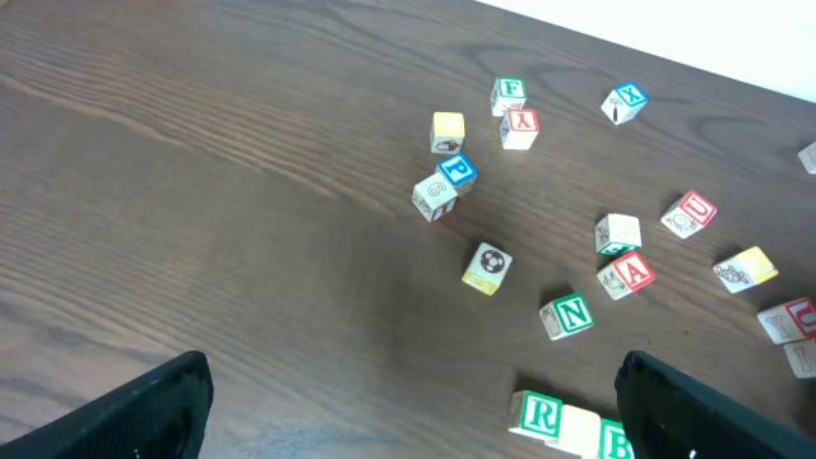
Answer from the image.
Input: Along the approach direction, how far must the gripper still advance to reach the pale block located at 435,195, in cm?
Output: 28.5 cm.
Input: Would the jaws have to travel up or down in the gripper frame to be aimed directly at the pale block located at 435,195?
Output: Down.
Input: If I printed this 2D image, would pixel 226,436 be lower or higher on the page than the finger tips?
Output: Lower.
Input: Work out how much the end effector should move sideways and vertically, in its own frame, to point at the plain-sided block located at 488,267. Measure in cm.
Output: Right: 6.7 cm and down: 11.2 cm.
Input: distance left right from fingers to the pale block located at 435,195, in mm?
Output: Right: 22 mm.
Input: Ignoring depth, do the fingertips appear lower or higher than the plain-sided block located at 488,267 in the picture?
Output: Lower.
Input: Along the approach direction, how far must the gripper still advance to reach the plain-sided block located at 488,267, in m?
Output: 0.234 m.
